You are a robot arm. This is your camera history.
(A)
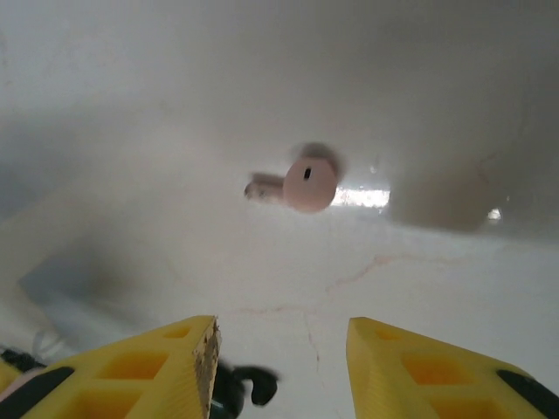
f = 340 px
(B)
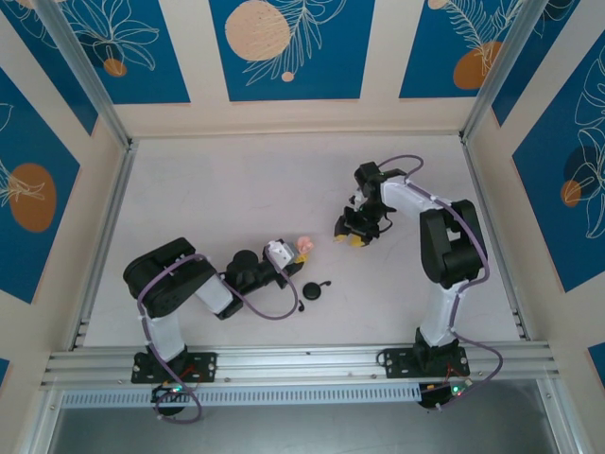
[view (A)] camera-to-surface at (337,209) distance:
11.1cm
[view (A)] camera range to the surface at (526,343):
11.1cm
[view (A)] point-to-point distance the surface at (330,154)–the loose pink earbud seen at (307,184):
1.1cm
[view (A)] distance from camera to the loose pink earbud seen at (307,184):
10.2cm
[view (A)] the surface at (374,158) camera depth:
9.6cm
